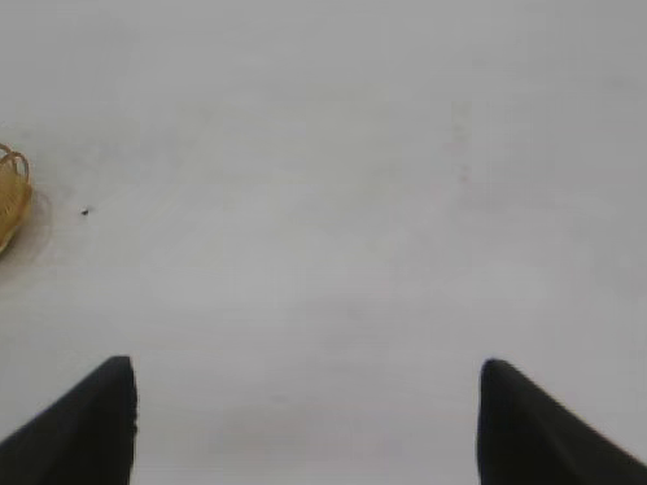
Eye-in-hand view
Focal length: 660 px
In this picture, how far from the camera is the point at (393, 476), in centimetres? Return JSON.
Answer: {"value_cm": 30.2}
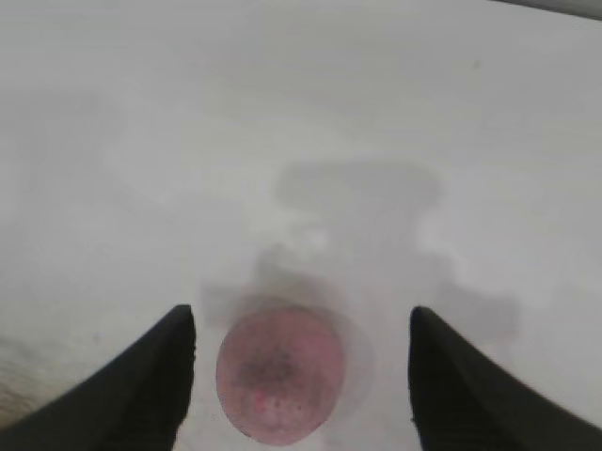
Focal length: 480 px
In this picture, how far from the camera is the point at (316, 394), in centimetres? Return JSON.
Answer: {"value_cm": 21.3}
